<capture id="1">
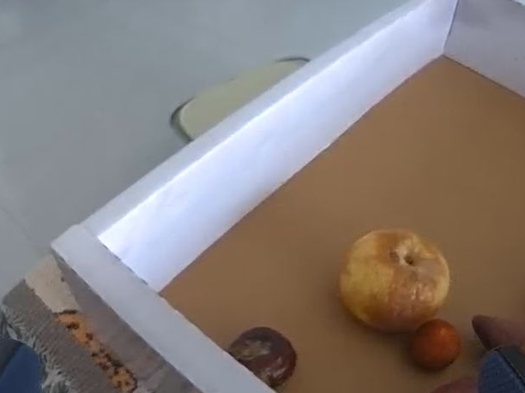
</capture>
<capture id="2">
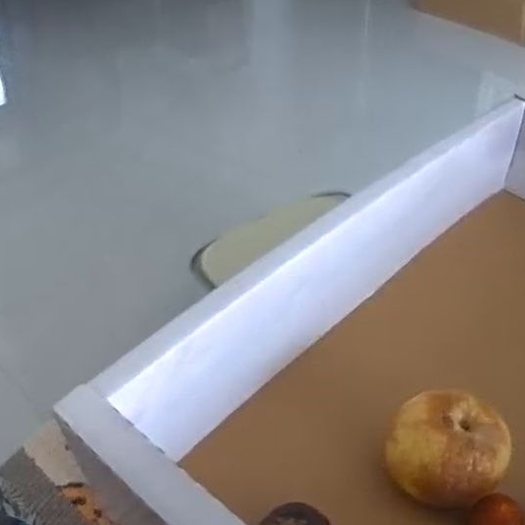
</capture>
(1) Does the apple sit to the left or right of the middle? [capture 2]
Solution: Right.
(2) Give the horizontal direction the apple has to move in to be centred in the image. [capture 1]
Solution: Left.
